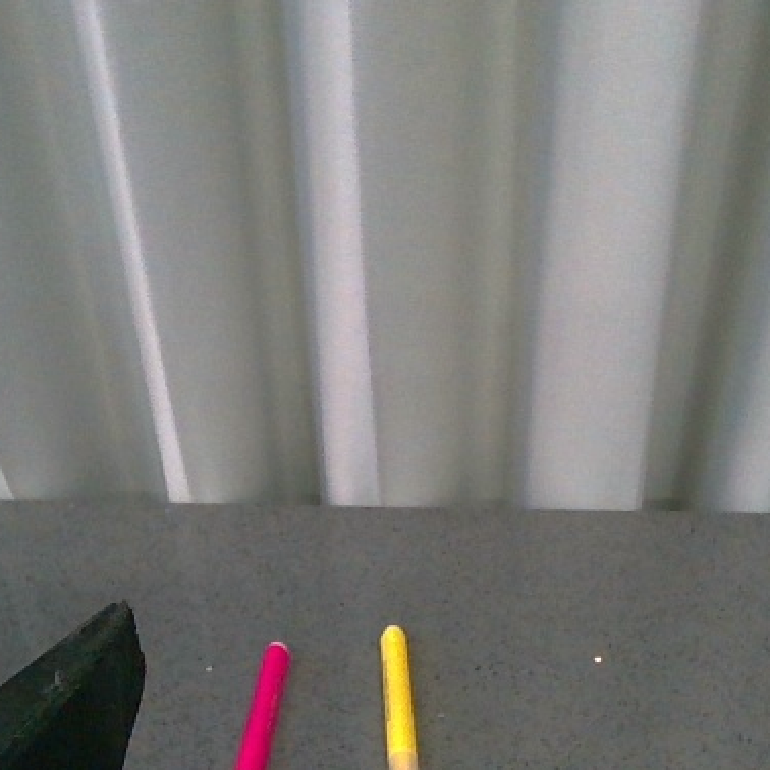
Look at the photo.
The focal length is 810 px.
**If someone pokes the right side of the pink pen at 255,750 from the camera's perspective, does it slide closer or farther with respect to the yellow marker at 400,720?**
farther

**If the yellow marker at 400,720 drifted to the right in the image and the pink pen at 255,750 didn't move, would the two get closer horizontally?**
no

